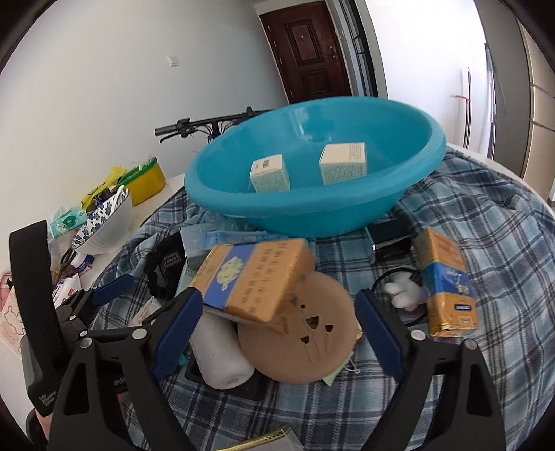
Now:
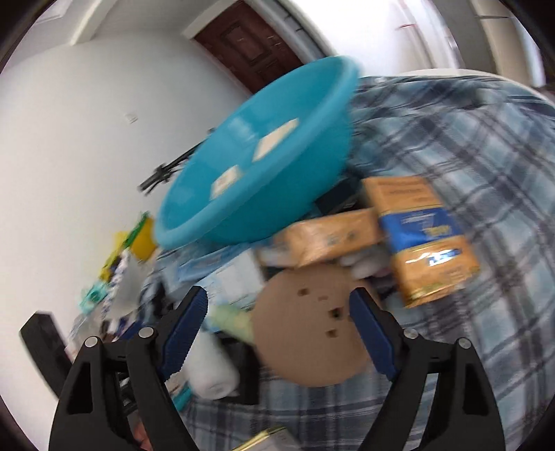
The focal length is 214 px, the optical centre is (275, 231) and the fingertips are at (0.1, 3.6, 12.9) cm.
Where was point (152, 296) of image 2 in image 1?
[149, 249]
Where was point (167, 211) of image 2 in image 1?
[201, 165]
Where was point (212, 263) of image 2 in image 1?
[247, 242]
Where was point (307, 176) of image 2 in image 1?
[371, 208]
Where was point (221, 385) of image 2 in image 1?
[237, 377]
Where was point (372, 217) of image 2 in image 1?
[416, 259]
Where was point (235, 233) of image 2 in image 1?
[278, 225]
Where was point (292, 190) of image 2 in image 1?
[351, 215]
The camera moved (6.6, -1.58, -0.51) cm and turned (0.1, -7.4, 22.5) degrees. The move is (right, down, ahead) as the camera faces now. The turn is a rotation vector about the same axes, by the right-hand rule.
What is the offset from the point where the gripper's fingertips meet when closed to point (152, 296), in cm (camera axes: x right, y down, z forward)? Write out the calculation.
Same point in image 1: (149, 249)
Lens distortion: too large to triangulate
Depth by eye ≈ 24.3 cm
Right of the camera ≈ -16.6 cm
Down from the camera ≈ 8.7 cm
Offset = (right, down, depth) - fingertips = (-16.6, 8.7, 24.3) - (0.1, 3.6, 12.9) = (-16.7, 5.1, 11.4) cm
If I closed now, would that point be between the fingertips? no
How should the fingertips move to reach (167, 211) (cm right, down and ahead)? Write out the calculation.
Same point in image 1: (201, 165)
Lens distortion: too large to triangulate
Depth by eye ≈ 26.7 cm
Right of the camera ≈ -15.0 cm
Down from the camera ≈ -2.8 cm
Offset = (right, down, depth) - fingertips = (-15.0, -2.8, 26.7) - (0.1, 3.6, 12.9) = (-15.1, -6.4, 13.8) cm
If I closed now, would that point be between the fingertips? no
